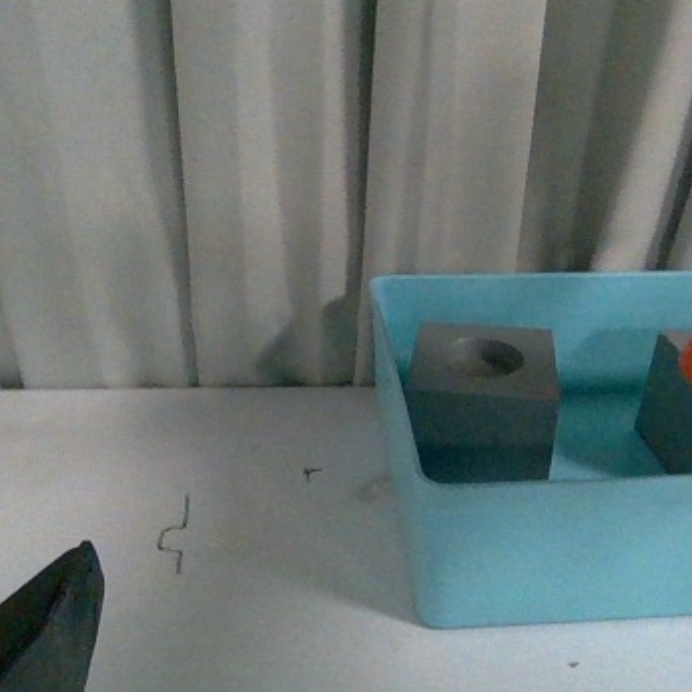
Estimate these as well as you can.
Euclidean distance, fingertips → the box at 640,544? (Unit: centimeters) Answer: around 32.8 centimeters
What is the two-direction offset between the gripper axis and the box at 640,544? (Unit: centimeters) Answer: 14.0 centimeters right / 19.4 centimeters down
